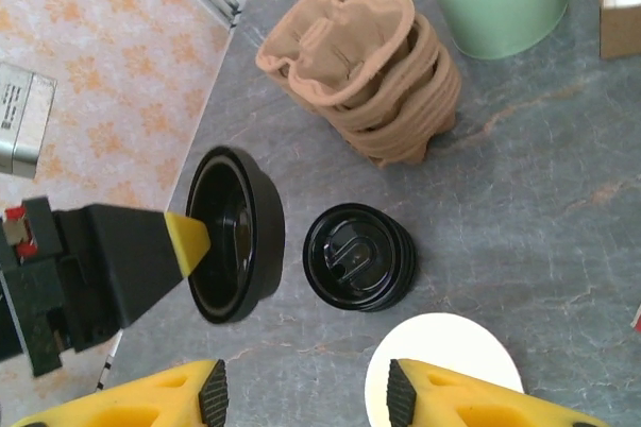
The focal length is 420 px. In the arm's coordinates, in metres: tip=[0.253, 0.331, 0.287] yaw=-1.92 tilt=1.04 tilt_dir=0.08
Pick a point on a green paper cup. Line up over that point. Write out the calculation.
Green paper cup: pixel (500, 12)
Spot straight below the gripper: (529, 406)
Offset right in the picture ~ 0.052 m (as if seen from straight overhead; perspective puts the point's pixel left of the landing spot)
Offset up in the picture ~ 0.306 m
Picture right, in the arm's axes = (cos(yaw), sin(yaw)) = (cos(-1.92), sin(-1.92)) = (-0.342, -0.940)
Picture up, in the arm's axes = (-sin(yaw), cos(yaw)) = (0.940, -0.342)
Move = offset right * picture right + offset up * picture up = 0.052 * (-0.342, -0.940) + 0.306 * (0.940, -0.342) = (0.270, -0.154) m
Target = tip + move = (0.253, 0.331) + (0.270, -0.154) = (0.523, 0.177) m
Distance to move = sqrt(0.270**2 + (-0.154)**2) = 0.311 m
Lined up before moving (within 0.02 m)? 0.311 >= 0.02, so no
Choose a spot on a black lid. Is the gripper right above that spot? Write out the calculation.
Black lid: pixel (358, 254)
Spot straight below the gripper: (529, 406)
Offset right in the picture ~ -0.102 m
Offset up in the picture ~ 0.122 m
Picture right, in the arm's axes = (cos(yaw), sin(yaw)) = (cos(-1.92), sin(-1.92)) = (-0.342, -0.940)
Picture up, in the arm's axes = (-sin(yaw), cos(yaw)) = (0.940, -0.342)
Move = offset right * picture right + offset up * picture up = -0.102 * (-0.342, -0.940) + 0.122 * (0.940, -0.342) = (0.150, 0.054) m
Target = tip + move = (0.253, 0.331) + (0.150, 0.054) = (0.403, 0.385) m
Distance to move = sqrt(0.150**2 + 0.054**2) = 0.159 m
Lined up (within 0.02 m)? 0.159 >= 0.02, so no
